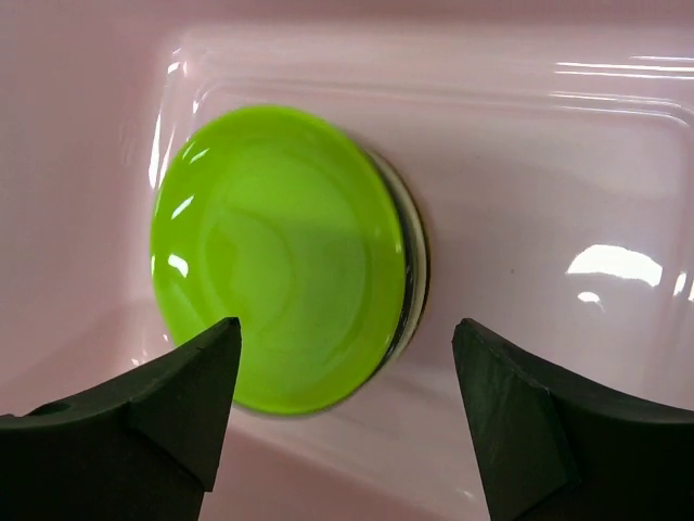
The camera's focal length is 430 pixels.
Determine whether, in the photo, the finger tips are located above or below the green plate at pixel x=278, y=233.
In the photo, the finger tips are below the green plate at pixel x=278, y=233.
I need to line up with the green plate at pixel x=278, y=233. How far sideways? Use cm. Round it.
Just about 4 cm left.
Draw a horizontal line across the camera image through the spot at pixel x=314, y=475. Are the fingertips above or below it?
In the camera image, the fingertips are above the spot at pixel x=314, y=475.
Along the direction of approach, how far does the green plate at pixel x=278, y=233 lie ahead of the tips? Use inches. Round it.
Approximately 3 in.
